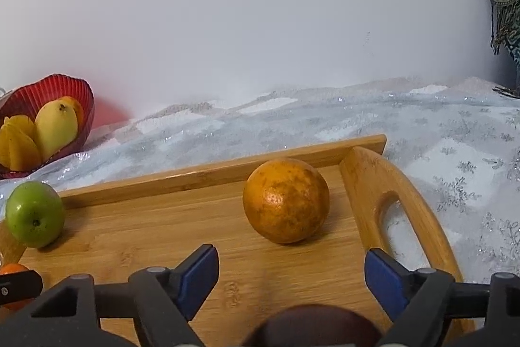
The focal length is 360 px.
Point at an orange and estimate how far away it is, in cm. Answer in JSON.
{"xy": [286, 196], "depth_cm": 20.2}
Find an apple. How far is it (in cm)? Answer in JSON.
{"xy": [35, 214], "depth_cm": 23.6}
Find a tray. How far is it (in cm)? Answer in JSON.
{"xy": [122, 227], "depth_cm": 26.9}
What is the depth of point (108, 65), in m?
0.577
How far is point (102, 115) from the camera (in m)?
0.625
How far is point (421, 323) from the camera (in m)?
0.067
